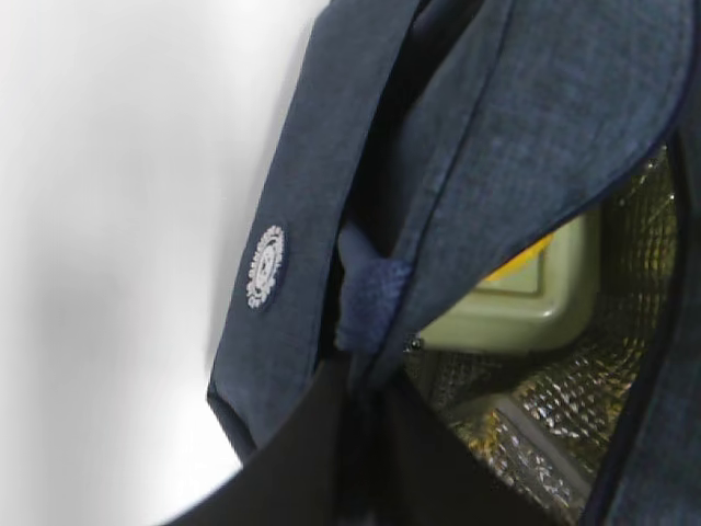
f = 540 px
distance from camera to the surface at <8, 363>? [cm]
29.1 cm
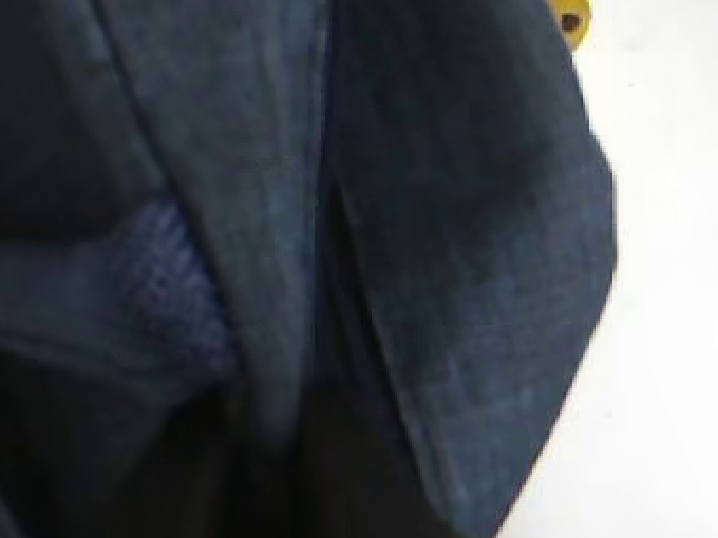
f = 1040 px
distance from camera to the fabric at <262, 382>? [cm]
9.8 cm
